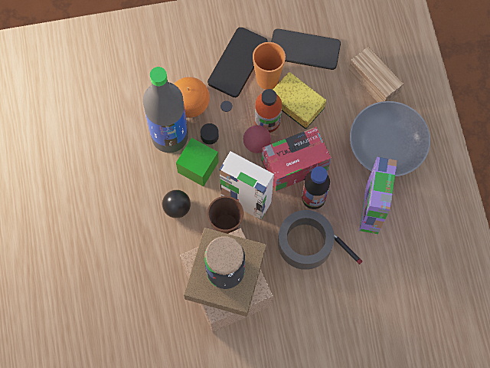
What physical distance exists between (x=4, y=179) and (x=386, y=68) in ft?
2.65

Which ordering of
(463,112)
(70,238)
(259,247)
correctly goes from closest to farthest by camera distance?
(259,247) → (70,238) → (463,112)

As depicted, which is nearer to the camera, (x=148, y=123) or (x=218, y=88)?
(x=148, y=123)

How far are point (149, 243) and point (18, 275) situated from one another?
26.3 centimetres

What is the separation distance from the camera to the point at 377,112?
2041 millimetres

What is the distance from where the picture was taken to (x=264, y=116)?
196.9 centimetres

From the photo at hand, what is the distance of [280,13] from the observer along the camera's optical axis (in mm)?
2138

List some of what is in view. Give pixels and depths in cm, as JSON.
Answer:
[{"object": "box", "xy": [295, 158], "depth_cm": 195.3}, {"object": "cup", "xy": [225, 214], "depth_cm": 199.2}]

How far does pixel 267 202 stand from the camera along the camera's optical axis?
1.95m

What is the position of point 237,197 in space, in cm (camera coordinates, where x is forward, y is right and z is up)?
(193.6, -1.4, -2.6)

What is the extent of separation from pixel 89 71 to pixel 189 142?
290 millimetres

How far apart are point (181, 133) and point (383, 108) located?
419mm

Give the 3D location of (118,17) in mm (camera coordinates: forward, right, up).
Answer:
(2133, -271, 357)

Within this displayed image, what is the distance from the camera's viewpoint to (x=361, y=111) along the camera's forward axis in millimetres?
2019

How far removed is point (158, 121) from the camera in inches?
73.89

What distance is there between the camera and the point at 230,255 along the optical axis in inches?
67.21

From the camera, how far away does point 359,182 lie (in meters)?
2.02

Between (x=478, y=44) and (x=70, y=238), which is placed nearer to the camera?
(x=70, y=238)
